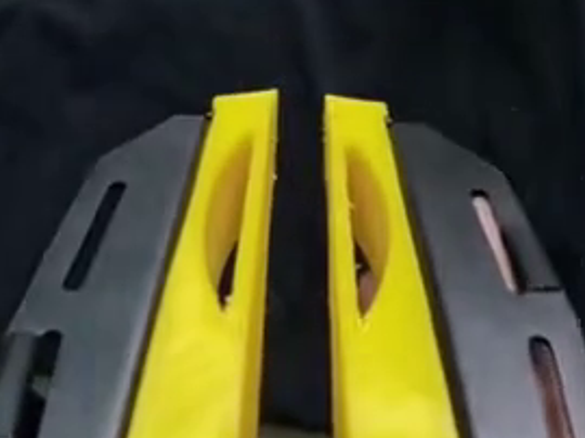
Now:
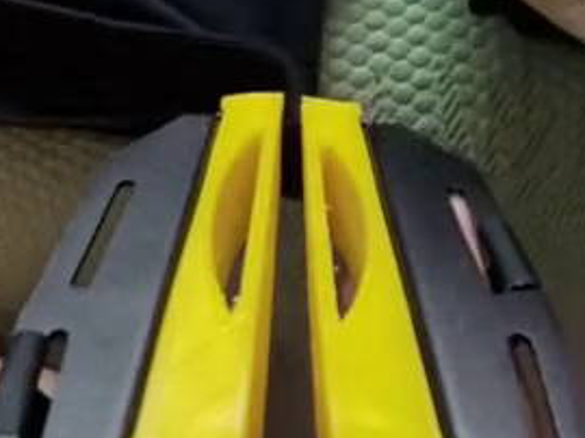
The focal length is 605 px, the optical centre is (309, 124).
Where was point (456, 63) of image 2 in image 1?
out of view
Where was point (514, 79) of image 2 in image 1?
out of view
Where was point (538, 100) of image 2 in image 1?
out of view
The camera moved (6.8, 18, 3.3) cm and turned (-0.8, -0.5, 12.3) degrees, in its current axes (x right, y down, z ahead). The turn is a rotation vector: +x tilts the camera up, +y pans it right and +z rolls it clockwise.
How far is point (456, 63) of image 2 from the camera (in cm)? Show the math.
Same point in image 1: out of view, so can't triangulate
Estimated depth ≈ 19.6 cm
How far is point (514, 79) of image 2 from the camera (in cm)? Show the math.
Same point in image 1: out of view, so can't triangulate
Estimated depth ≈ 19.4 cm
